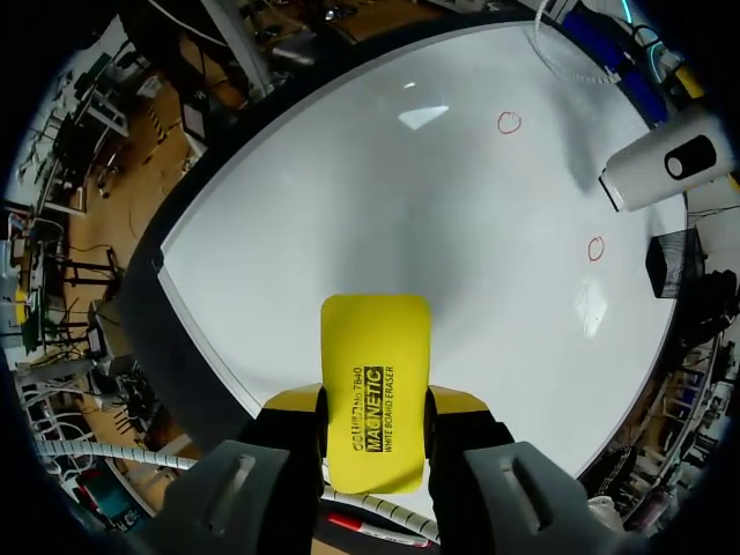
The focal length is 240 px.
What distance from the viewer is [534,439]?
0.174 metres

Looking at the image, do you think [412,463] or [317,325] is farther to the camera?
[317,325]

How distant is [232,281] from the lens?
0.605 feet

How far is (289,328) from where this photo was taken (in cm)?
18.2

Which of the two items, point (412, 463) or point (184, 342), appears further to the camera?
point (184, 342)

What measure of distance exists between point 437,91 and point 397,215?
150 mm

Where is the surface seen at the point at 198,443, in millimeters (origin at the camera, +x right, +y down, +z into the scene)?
(-211, 190, 183)

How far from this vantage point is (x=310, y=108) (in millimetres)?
188

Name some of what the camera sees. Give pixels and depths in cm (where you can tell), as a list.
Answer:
- probe [665, 170]
- yellow eraser [377, 347]: 9.4 cm

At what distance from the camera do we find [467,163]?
18.3 centimetres

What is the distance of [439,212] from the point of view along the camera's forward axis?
18.2 cm

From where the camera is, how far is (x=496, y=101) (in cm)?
18.5

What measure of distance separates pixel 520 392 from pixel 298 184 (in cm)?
26.7

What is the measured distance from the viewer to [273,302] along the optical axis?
183 mm

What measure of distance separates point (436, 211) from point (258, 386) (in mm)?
210

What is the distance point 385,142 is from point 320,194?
7.2cm

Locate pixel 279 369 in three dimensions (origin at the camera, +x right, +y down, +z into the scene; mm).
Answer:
(-80, 71, 182)
